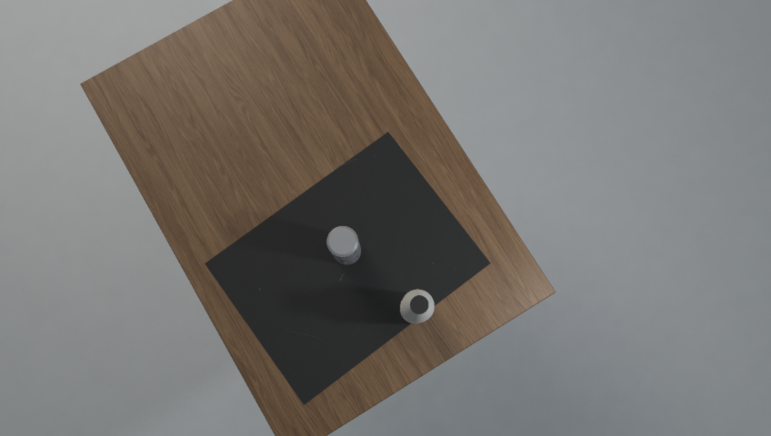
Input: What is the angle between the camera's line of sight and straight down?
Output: 10 deg
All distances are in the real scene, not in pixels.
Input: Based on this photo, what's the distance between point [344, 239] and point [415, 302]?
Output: 16 cm
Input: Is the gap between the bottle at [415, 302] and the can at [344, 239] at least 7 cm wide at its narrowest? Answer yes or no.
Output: Yes
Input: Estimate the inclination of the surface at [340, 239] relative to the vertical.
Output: 90 deg
